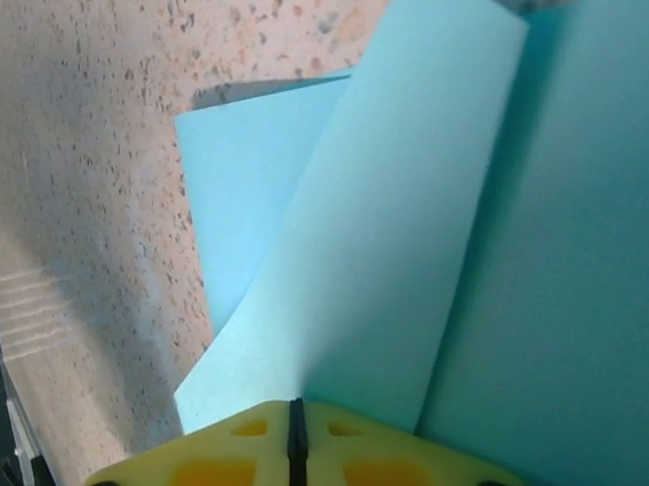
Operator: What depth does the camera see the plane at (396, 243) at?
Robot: about 72 millimeters
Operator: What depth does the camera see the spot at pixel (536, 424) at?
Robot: about 64 millimeters
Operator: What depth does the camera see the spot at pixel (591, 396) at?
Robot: about 58 millimeters
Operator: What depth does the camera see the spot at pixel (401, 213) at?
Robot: about 70 millimeters
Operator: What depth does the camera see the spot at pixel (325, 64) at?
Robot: about 79 millimeters
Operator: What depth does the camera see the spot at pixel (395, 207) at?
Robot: about 70 millimeters
